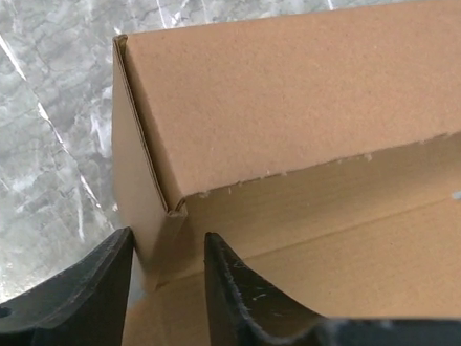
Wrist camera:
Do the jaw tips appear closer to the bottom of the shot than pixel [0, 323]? no
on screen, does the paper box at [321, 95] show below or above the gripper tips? above
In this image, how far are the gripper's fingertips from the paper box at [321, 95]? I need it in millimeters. 74 mm
